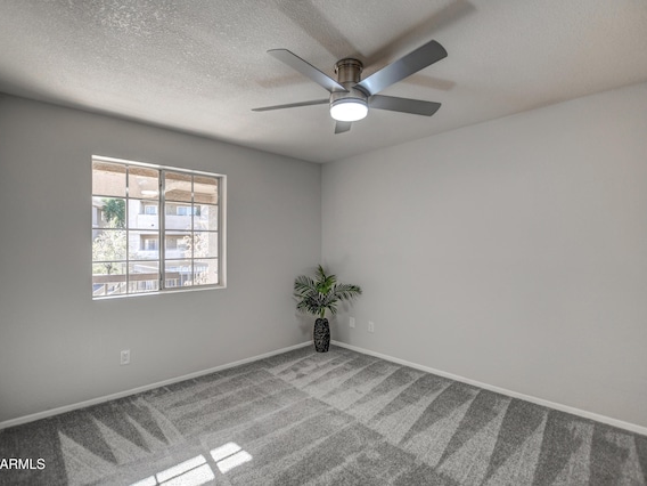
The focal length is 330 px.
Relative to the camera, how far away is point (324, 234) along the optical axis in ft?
15.5

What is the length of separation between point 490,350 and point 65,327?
3.73m

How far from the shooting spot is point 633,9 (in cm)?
160

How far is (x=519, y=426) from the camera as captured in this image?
95.5 inches

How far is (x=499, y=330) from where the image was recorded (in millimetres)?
2997

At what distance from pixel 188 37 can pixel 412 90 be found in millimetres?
1545

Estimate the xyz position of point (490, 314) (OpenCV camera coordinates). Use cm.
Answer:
(158, 67, 306)

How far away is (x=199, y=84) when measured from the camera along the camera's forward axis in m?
2.37

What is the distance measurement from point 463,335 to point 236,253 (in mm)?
2602

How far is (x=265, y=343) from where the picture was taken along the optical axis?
4033 millimetres

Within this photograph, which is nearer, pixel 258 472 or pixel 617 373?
pixel 258 472

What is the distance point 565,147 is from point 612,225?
71cm

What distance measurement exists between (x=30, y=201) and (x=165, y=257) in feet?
3.76

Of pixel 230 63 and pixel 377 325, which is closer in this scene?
pixel 230 63

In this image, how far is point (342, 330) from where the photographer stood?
4.41m

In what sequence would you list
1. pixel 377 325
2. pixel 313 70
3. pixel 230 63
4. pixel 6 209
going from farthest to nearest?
pixel 377 325 > pixel 6 209 > pixel 230 63 > pixel 313 70

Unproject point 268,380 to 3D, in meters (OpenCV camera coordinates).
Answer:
(-0.56, 1.39, 3.32)

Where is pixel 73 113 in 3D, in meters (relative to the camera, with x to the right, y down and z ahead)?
(-2.09, -1.08, 2.77)

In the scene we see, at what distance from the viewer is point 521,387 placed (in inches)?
113

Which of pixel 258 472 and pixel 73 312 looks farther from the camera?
pixel 73 312

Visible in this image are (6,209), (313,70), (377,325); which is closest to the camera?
(313,70)

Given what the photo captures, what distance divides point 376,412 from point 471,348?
1195mm

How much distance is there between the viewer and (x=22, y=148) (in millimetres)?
2561
